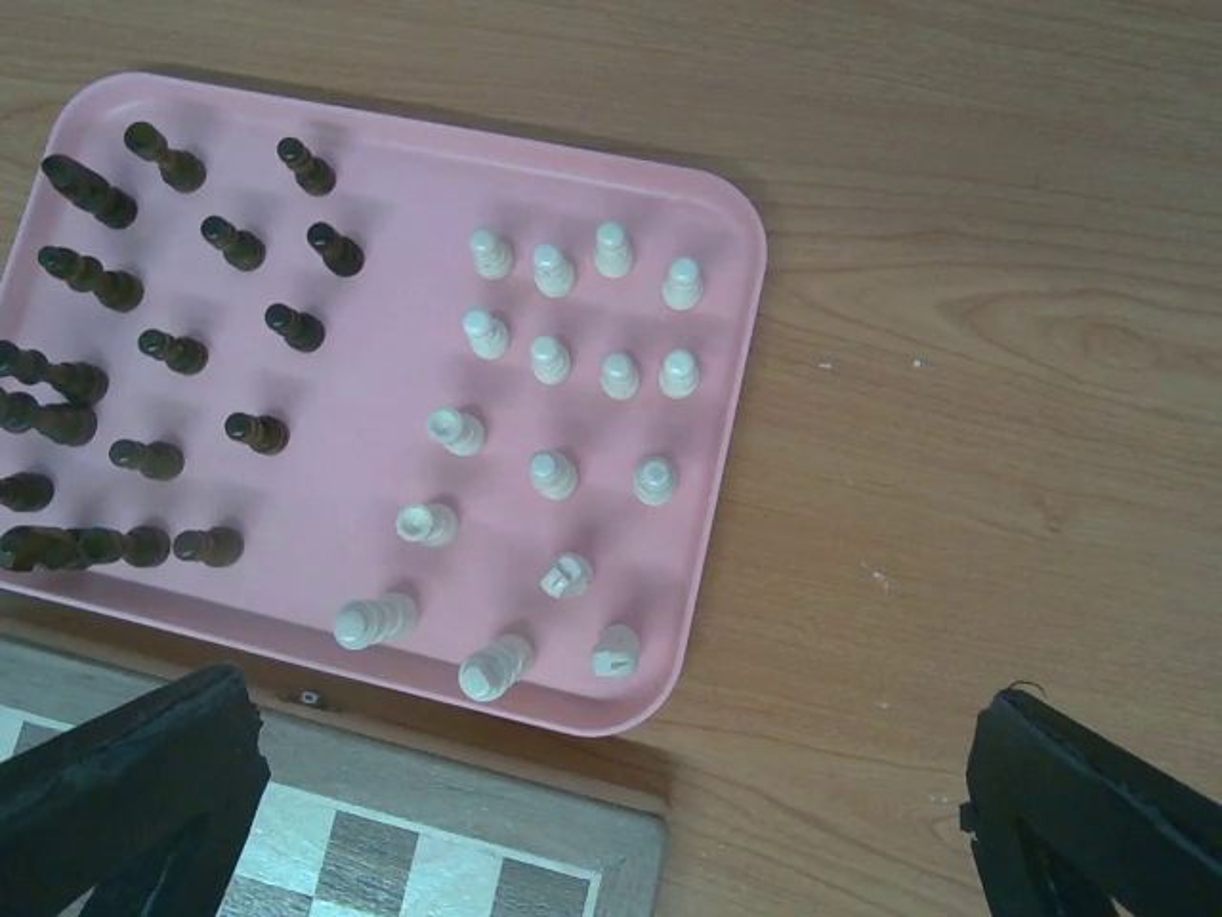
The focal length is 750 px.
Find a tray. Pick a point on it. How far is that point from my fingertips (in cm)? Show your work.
Where the fingertips would meet: pixel (620, 722), depth ≈ 9.5 cm
Tray: pixel (382, 344), depth ≈ 30.3 cm
Forward = object depth − fingertip depth = 30.3 − 9.5 = 20.8 cm
Right of the fingertips ≈ -9.4 cm
Down from the fingertips ≈ -7.9 cm
Straight-line distance = √(forward² + right² + down²) = √(20.8² + (-9.4)² + (-7.9)²) = 24.2 cm
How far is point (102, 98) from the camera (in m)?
0.315
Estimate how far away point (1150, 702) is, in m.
0.274
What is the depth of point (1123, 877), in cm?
6.5
